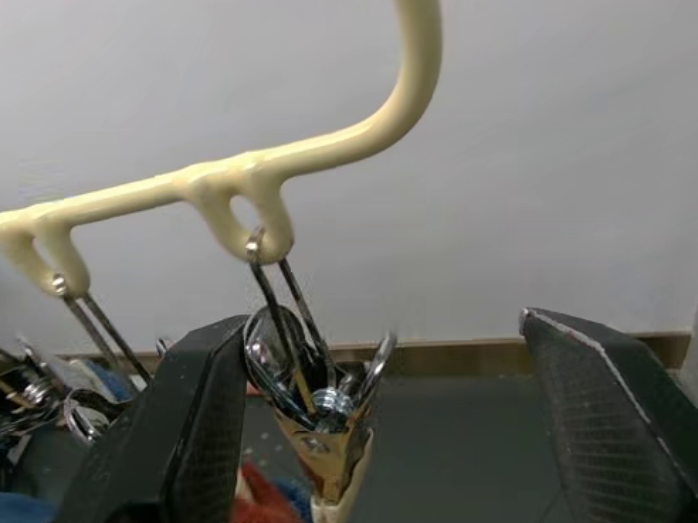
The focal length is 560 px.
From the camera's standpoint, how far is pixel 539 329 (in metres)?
0.102

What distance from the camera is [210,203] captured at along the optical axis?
0.123 meters

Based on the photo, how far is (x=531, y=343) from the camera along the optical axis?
0.107m

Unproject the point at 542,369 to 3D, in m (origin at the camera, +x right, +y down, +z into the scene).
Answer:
(0.035, 0.020, 0.101)

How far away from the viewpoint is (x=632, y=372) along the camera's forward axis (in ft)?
0.243

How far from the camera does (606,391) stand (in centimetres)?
7.6

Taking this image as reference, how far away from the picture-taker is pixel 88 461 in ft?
0.218

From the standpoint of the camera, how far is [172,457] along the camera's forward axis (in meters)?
0.064

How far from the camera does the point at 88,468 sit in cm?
6.5

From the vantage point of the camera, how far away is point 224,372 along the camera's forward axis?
0.273 feet

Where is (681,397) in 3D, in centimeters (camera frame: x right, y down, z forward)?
(4.2, 1.7, 7.0)

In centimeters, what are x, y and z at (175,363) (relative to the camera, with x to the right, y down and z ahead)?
(-2.5, 1.5, 7.9)
